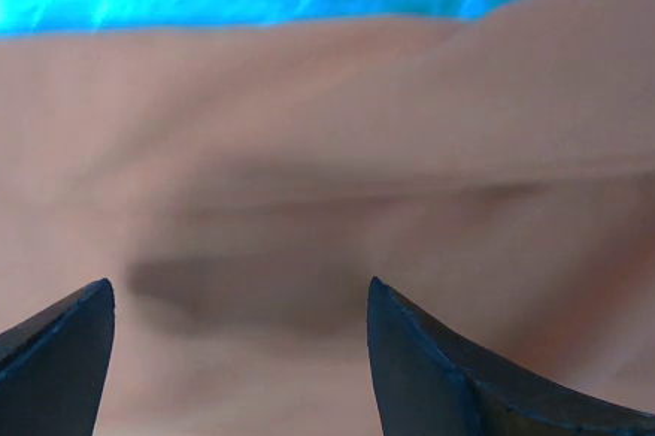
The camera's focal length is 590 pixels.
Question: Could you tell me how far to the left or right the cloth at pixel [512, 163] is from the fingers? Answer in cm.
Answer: 6.5 centimeters to the right.

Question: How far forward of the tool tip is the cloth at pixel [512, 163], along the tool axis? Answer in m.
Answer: 0.018 meters.

